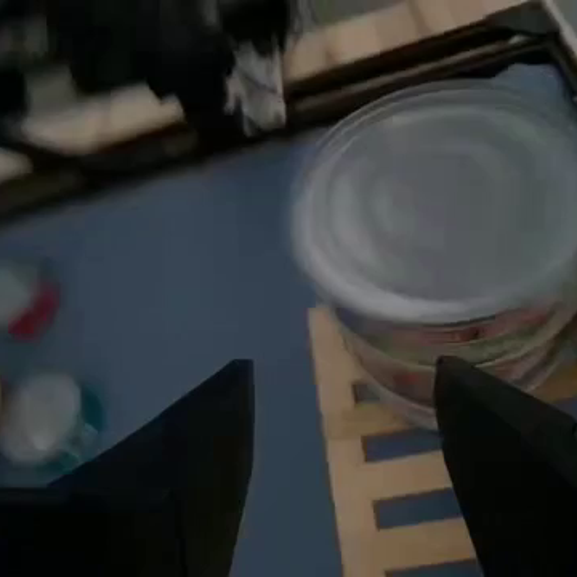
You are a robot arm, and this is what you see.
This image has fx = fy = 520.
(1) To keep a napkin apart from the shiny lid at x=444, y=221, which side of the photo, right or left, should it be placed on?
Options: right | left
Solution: left
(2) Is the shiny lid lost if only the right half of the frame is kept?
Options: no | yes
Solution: no
